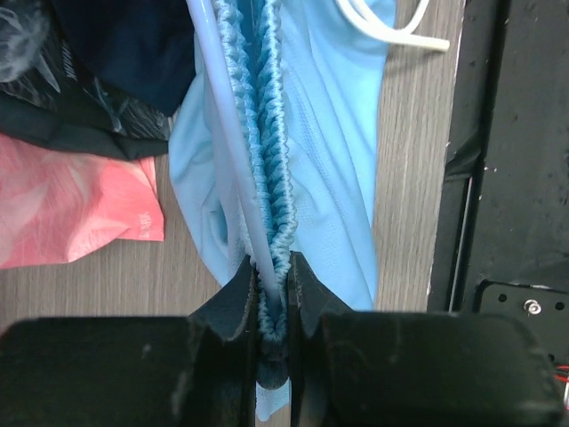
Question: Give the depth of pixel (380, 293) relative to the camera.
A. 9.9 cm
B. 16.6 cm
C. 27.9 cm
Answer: C.

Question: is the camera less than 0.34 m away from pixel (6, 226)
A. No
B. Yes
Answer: B.

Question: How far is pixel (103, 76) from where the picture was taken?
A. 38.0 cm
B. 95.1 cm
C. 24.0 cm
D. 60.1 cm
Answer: C.

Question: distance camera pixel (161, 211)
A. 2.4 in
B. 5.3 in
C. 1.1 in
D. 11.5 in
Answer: D.

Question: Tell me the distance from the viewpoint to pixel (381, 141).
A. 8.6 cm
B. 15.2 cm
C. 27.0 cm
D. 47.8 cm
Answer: C.

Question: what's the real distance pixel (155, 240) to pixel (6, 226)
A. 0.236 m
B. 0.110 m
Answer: B.

